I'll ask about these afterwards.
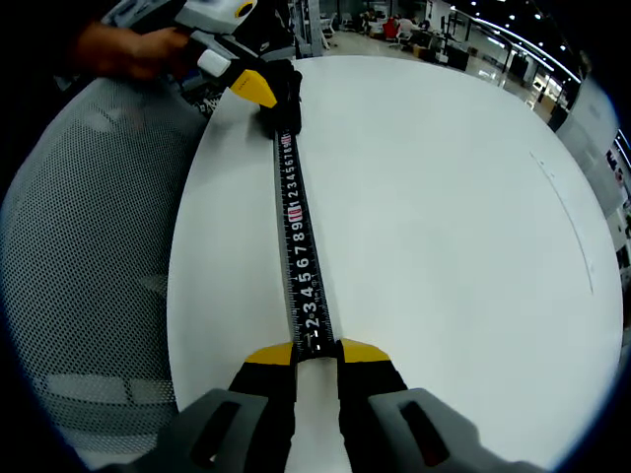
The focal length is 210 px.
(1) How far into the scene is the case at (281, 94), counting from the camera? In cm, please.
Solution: About 17.4 cm.
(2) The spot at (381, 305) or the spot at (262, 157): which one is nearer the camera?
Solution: The spot at (381, 305).
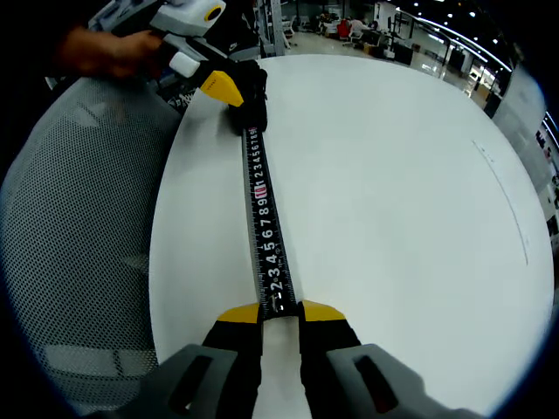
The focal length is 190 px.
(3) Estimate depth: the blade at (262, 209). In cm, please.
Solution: About 14.6 cm.
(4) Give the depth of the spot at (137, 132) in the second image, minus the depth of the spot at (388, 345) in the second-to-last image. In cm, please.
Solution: 7.3 cm.
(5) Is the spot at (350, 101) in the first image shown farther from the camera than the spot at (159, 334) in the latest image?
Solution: Yes.
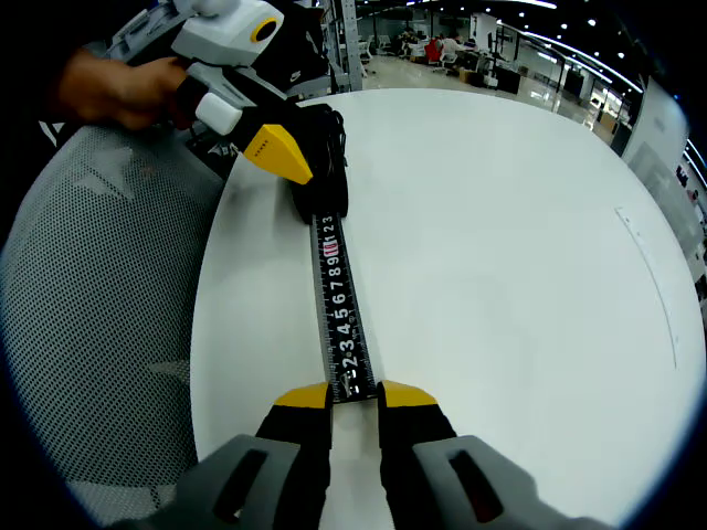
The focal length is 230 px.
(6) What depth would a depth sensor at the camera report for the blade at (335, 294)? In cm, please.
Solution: About 14.0 cm.
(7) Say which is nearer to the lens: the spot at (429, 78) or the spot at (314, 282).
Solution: The spot at (314, 282).
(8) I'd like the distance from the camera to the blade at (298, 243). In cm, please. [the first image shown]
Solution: About 14.2 cm.
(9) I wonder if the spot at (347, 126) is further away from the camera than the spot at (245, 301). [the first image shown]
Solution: Yes.
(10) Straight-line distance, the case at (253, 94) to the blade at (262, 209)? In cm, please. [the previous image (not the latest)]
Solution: About 13.5 cm.
